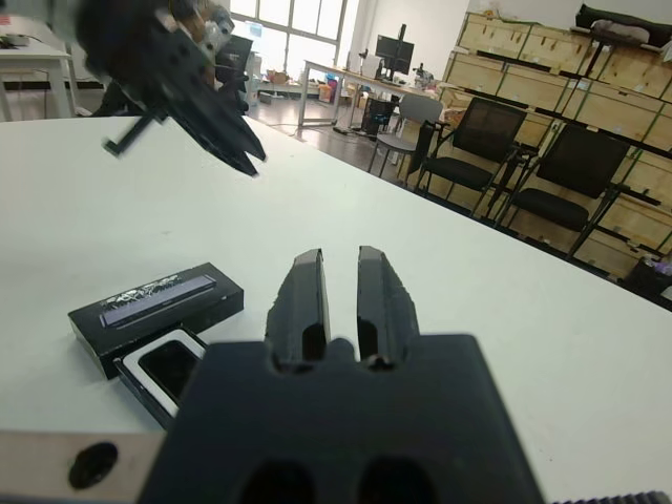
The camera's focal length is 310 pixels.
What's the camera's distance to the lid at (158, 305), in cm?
25.6
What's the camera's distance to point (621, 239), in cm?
267.8
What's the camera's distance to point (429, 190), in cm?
327.9
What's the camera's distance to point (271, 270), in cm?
36.5
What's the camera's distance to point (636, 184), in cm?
253.8
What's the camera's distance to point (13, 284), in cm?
26.8
